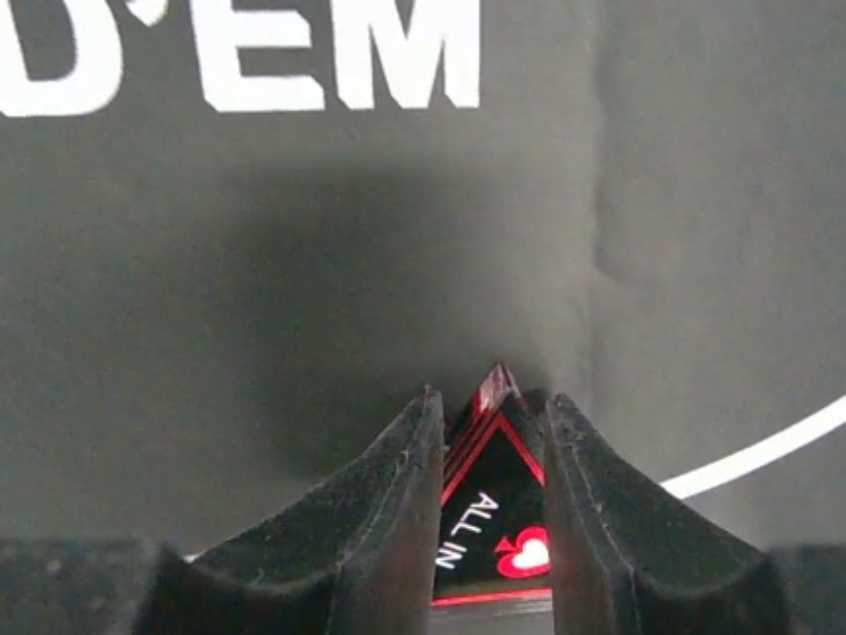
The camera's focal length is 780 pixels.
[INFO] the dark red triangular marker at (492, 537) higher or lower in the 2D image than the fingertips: lower
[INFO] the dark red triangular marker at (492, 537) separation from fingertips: 2.8 cm
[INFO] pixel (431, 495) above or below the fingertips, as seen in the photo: below
